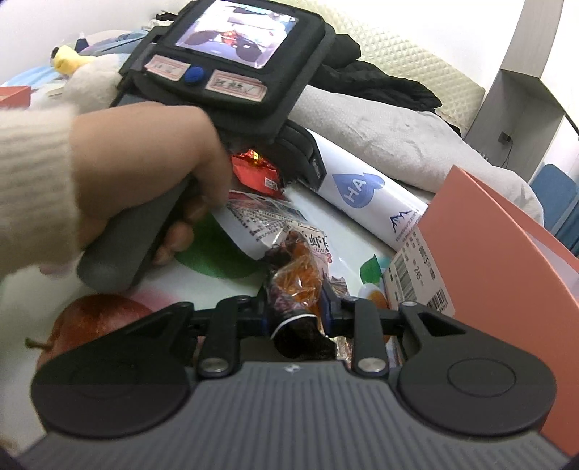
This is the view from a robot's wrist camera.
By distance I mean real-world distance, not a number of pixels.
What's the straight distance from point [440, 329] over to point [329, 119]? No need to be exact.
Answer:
39 centimetres
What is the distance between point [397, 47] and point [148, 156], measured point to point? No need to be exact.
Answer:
187 centimetres
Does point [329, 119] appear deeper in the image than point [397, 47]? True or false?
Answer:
False
